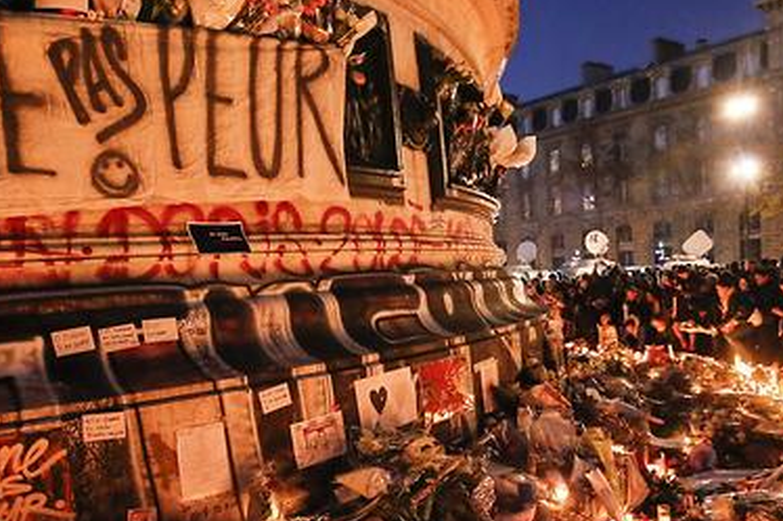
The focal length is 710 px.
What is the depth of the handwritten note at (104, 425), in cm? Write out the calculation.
Opposite edges: (81, 429), (127, 424)
Physical size ≈ 25.8 cm
Size in the image = √((127 − 81)² + (429 − 424)²) = 46 px
Distance = focal length × physical size ÷ size in the image = 710 × 25.8 ÷ 46 = 398.2 cm
